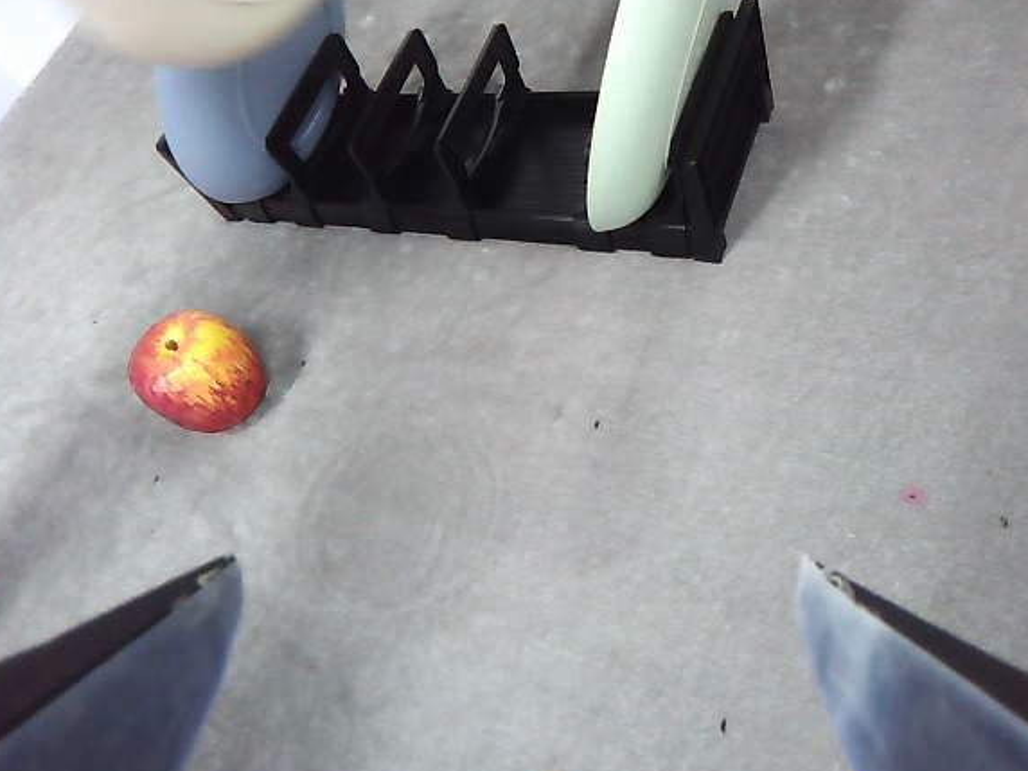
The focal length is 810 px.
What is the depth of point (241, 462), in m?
0.514
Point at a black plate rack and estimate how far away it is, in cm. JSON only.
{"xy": [475, 162], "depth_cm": 52.3}
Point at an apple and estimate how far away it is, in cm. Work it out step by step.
Position in the image: (194, 369)
Edge pixels: (151, 326), (243, 417)
Size in pixels = sqrt((243 - 151)**2 + (417 - 326)**2) = 129 px
Actual size ~ 7.8 cm
Distance = focal length * actual size / size in pixels = 810 * 7.8 / 129 = 49.0 cm
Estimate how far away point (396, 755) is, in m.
0.396
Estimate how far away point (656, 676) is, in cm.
37.2
